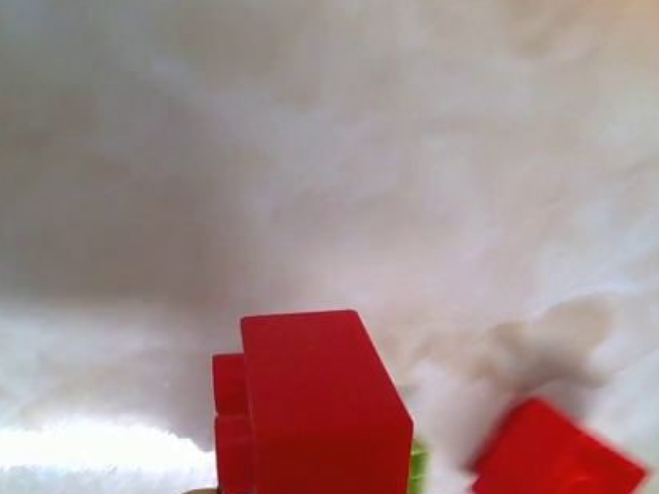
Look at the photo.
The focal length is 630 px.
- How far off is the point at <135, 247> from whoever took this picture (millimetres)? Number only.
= 122
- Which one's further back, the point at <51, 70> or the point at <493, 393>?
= point at <493, 393>
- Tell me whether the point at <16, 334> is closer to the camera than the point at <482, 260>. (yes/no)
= Yes.
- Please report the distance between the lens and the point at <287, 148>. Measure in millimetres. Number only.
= 129
